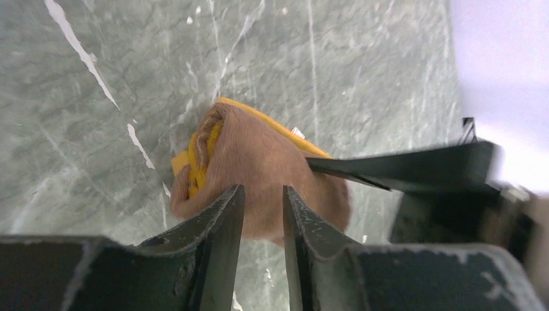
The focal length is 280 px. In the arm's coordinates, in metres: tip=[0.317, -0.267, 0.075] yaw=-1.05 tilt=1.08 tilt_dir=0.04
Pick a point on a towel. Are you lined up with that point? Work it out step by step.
Towel: at (246, 151)
Where the gripper would land if lowered straight down: (250, 188)
Gap right in the image ≈ -0.001 m
Gap up in the image ≈ 0.020 m
Image right, in the arm's axes = (cos(yaw), sin(yaw)) = (cos(-1.05), sin(-1.05)) = (0.498, -0.867)
Image up, in the arm's axes = (-sin(yaw), cos(yaw)) = (0.867, 0.498)
Move = gap right × image right + gap up × image up = -0.001 × (0.498, -0.867) + 0.020 × (0.867, 0.498) = (0.017, 0.011) m
Goal = tip + move = (0.317, -0.267) + (0.017, 0.011) = (0.334, -0.256) m
Distance to move = √(0.017² + 0.011²) = 0.02025 m
Lined up (within 0.02 m)? 0.02025 ≥ 0.02, so no
